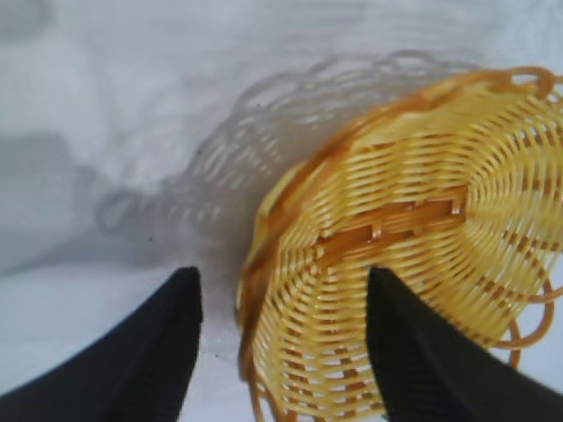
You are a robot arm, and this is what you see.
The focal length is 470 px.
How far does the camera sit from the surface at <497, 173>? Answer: Approximately 7.0 in.
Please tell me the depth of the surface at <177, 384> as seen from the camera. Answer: Approximately 4.0 in.
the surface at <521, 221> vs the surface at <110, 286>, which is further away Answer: The surface at <521, 221>.
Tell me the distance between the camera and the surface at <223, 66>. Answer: Approximately 5.3 in.
